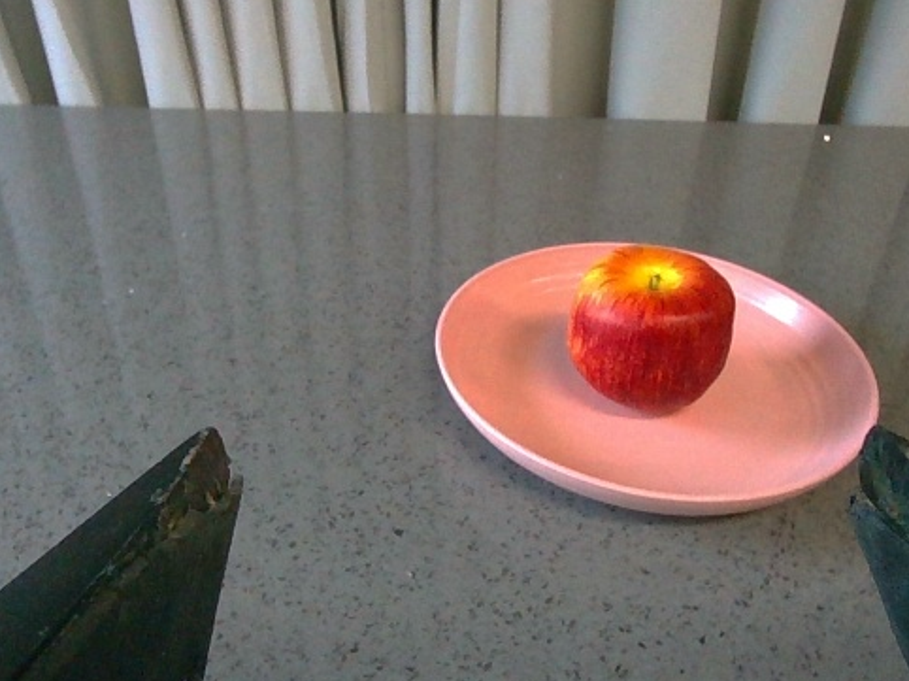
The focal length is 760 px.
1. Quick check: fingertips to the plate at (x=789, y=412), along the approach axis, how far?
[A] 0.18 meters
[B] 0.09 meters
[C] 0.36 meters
A
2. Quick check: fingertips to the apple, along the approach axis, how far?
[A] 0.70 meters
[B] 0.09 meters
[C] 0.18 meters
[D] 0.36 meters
C
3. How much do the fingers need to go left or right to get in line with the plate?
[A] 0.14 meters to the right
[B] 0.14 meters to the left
A
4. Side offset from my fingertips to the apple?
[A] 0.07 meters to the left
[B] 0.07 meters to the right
B
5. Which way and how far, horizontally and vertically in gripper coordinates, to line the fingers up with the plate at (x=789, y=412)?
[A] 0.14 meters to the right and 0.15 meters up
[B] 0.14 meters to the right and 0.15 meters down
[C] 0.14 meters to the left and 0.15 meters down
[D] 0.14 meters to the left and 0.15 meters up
B
